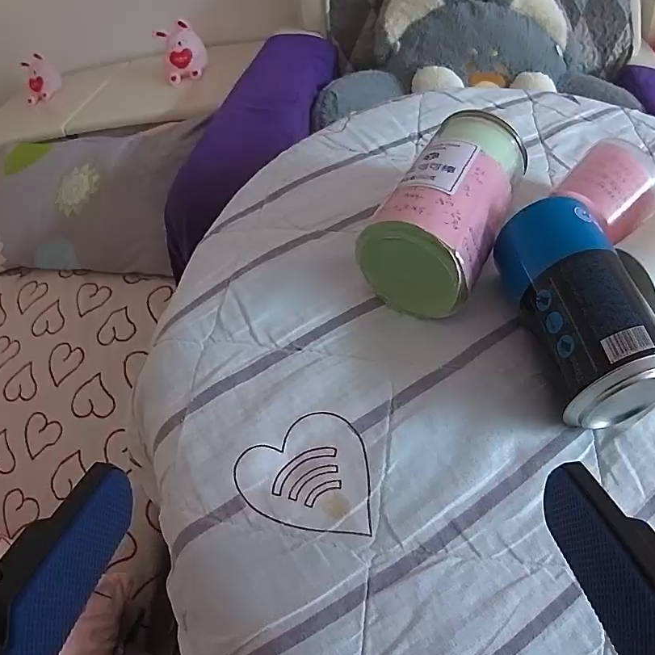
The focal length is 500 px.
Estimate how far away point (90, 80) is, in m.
1.23
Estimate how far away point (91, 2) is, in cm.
111.3
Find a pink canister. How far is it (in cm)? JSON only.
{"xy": [617, 180], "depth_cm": 26.7}
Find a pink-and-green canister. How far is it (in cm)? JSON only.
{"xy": [443, 220], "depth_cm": 24.0}
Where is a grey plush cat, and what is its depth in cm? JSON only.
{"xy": [476, 43], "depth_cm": 78.9}
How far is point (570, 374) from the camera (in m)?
0.21
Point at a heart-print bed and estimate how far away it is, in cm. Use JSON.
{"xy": [7, 374], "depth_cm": 82.8}
